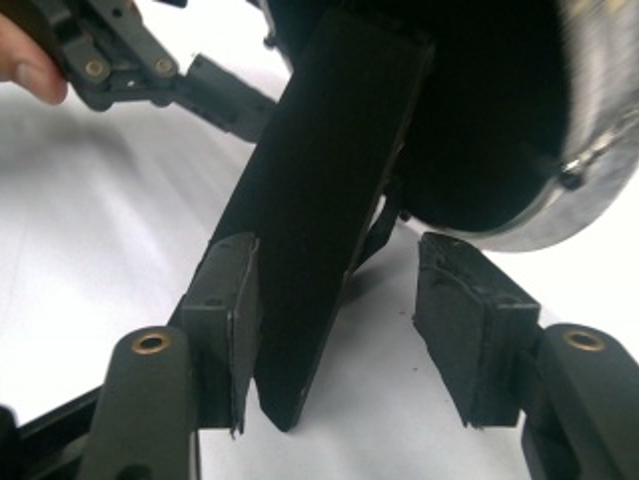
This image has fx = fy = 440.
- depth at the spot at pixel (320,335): 0.14 meters
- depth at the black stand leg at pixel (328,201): 0.13 meters
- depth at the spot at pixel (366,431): 0.15 meters
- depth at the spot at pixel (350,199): 0.12 meters
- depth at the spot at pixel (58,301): 0.19 meters
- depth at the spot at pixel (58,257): 0.20 meters
